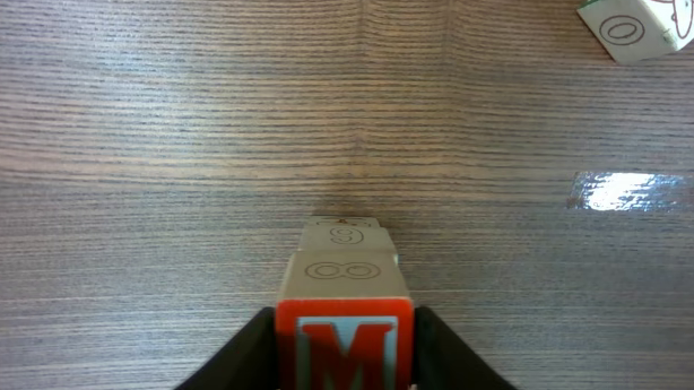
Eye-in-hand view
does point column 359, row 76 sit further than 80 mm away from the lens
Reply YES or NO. YES
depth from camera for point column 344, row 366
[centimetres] Its depth is about 8.1 cm.
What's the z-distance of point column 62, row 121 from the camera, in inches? That's 6.2 in.
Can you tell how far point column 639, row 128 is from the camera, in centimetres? Approximately 16.4 cm.
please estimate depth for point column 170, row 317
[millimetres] Estimated at 176 mm.
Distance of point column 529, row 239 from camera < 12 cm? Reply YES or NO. NO
